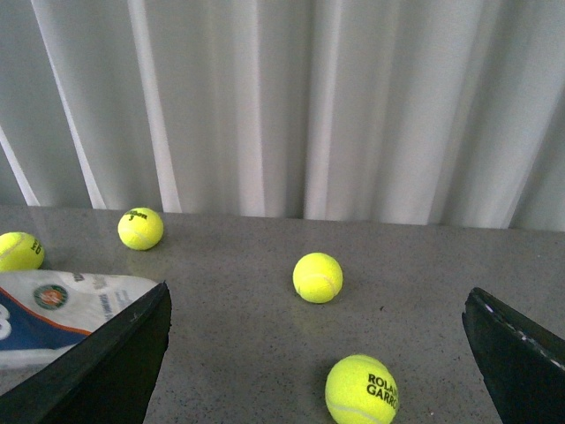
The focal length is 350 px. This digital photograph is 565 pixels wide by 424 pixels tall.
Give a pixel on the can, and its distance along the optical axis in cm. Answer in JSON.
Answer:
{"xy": [62, 309], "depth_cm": 33.0}

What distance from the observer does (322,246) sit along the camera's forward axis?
23.97 inches

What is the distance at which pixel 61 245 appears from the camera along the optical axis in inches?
23.26

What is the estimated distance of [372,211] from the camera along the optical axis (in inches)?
27.85

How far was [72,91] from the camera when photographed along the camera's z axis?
0.555 metres

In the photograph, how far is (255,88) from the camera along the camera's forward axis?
550 mm

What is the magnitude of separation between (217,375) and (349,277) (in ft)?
0.799

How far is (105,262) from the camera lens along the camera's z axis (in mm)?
554

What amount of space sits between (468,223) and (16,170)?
0.882 metres

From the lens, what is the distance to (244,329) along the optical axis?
0.443 meters

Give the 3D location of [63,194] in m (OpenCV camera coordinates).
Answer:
(-0.447, -0.044, 0.708)

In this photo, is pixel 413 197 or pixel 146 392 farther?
pixel 413 197

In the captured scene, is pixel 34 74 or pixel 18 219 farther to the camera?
pixel 18 219

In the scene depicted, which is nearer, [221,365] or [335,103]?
[221,365]

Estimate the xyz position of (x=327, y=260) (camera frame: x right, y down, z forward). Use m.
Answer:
(0.061, 0.059, 0.473)

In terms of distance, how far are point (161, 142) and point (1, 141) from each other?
0.955 ft

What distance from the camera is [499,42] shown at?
0.538 metres

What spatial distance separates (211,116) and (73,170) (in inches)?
11.63
